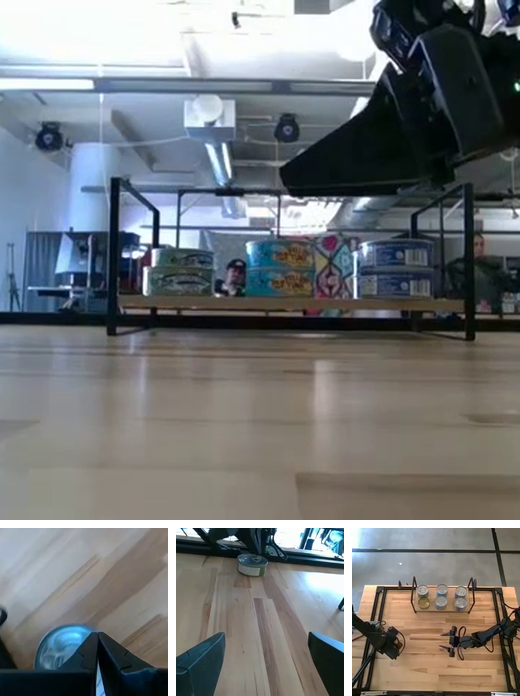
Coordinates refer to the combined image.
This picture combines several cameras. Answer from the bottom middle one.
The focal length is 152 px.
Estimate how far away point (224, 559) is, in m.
0.48
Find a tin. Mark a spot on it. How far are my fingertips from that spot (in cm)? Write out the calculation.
Where the fingertips would meet: pixel (269, 638), depth ≈ 10.9 cm
Tin: pixel (252, 565), depth ≈ 40.1 cm
Ahead = object depth - fingertip depth = 40.1 - 10.9 = 29.2 cm
Right of the fingertips ≈ -1.5 cm
Down from the fingertips ≈ -14.4 cm
Straight-line distance = sqrt(ahead^2 + right^2 + down^2) = sqrt(29.2^2 + (-1.5)^2 + (-14.4)^2) = 32.6 cm
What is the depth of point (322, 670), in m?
0.09
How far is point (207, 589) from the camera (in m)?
0.34
